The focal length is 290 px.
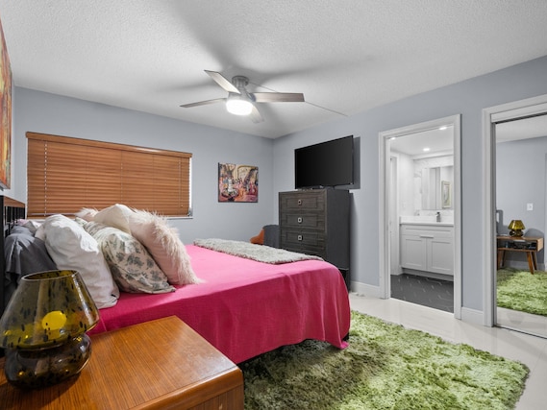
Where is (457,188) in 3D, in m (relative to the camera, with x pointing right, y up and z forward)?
(1.92, 0.17, 2.99)

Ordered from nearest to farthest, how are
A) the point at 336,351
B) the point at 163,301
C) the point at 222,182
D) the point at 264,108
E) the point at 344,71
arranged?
the point at 163,301
the point at 336,351
the point at 344,71
the point at 264,108
the point at 222,182

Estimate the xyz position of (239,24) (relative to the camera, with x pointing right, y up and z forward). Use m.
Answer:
(-0.24, 1.30, 2.06)

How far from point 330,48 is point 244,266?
1901mm

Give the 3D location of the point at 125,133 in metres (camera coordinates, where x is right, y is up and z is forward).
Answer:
(-1.93, 0.93, 3.74)

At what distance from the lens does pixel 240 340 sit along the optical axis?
5.64 feet

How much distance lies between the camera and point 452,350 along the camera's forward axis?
2271 mm

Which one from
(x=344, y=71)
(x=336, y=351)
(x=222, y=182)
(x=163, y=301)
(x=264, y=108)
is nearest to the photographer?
(x=163, y=301)

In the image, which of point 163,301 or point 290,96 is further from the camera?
point 290,96

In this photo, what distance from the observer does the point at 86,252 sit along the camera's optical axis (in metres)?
1.33

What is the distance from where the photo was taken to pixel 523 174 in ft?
11.1

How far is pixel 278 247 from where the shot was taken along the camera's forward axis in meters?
4.59

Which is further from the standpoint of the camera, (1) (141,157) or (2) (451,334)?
(1) (141,157)

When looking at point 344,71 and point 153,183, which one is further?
point 153,183

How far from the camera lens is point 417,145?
4780mm

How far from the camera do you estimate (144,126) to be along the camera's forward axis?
3.90 m

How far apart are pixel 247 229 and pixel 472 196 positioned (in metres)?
3.28

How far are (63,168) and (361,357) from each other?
3.67 m

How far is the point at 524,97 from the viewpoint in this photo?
2582 mm

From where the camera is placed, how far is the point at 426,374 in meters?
1.92

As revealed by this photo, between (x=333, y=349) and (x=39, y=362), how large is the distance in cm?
199

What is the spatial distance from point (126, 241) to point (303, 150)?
3.52m

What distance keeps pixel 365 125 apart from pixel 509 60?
5.18 feet
